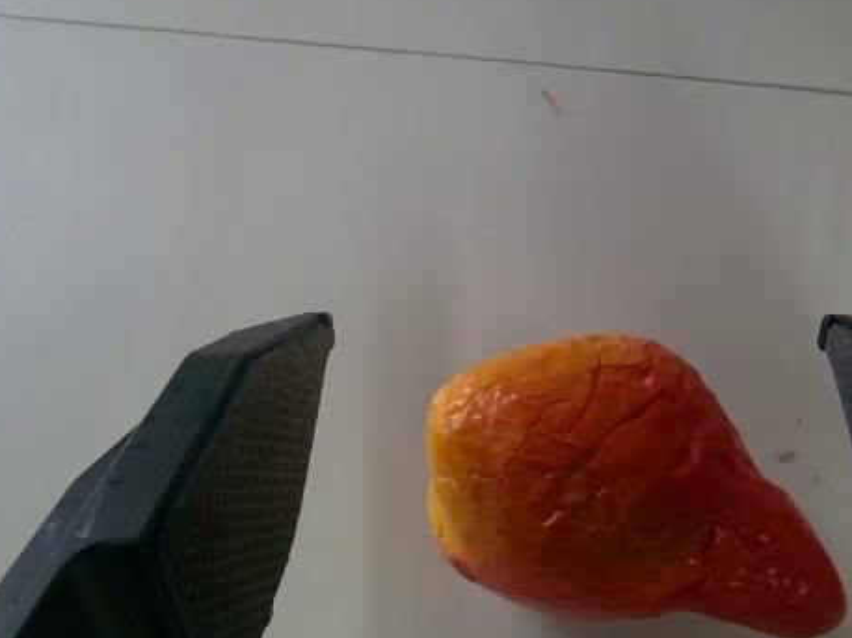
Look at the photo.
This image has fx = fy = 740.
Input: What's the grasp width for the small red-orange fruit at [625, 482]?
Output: 6 centimeters.
